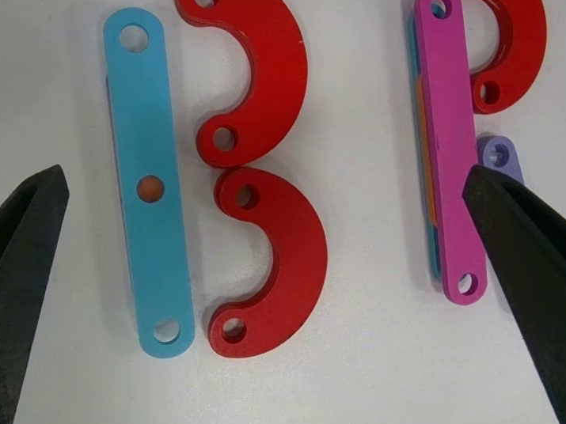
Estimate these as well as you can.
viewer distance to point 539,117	0.24 metres
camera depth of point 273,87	0.19 metres
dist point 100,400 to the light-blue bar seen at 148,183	0.08 metres
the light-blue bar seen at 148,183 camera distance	0.17 metres
